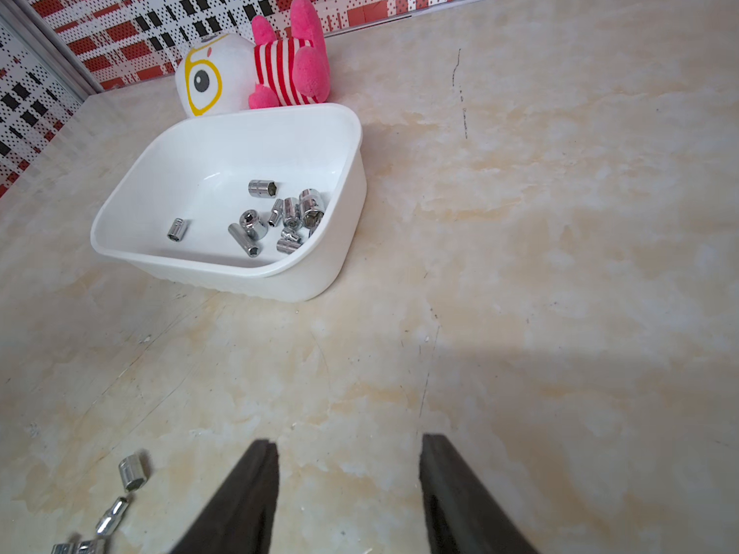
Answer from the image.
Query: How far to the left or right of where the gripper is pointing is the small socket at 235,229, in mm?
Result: 110 mm to the left
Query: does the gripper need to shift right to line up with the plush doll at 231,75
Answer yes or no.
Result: no
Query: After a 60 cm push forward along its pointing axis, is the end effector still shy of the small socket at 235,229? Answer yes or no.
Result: no
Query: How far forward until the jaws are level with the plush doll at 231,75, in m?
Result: about 0.367 m
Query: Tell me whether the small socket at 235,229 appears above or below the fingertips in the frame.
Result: above
